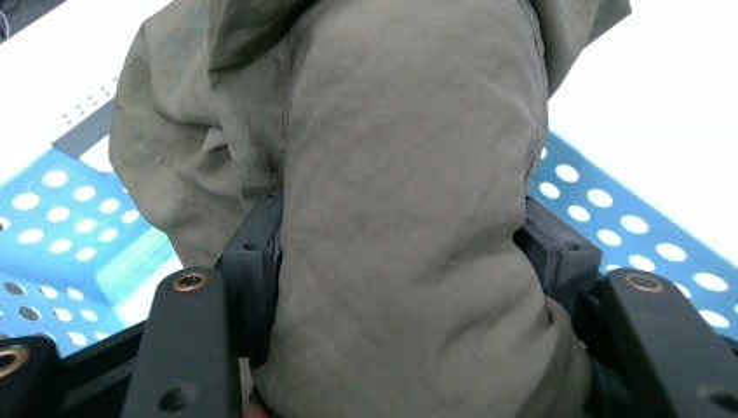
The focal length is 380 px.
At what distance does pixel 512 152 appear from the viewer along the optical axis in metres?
0.072

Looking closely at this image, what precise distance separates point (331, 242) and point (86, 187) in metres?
0.170

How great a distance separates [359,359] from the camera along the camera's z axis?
0.067 m

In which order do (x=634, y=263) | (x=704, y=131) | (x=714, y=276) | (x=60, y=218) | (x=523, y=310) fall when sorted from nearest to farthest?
(x=523, y=310) → (x=714, y=276) → (x=634, y=263) → (x=60, y=218) → (x=704, y=131)

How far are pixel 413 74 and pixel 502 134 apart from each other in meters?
0.020

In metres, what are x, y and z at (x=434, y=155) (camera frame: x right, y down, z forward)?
(0.012, -0.010, 0.069)

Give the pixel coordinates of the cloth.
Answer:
(409, 201)

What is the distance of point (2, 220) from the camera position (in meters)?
0.166

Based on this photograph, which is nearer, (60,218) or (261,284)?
(261,284)

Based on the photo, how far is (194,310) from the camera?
6.5 cm

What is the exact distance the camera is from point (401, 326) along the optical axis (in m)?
0.066

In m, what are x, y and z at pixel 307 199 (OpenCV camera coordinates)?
(-0.012, -0.002, 0.075)

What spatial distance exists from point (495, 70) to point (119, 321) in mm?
230

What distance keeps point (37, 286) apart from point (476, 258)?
8.62 inches

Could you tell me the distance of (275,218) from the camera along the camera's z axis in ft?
0.295

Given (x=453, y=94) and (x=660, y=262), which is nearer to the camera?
(x=453, y=94)

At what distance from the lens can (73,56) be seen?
304 mm

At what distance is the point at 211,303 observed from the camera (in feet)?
0.217

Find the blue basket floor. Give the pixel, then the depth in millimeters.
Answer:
[60, 227], 186 millimeters
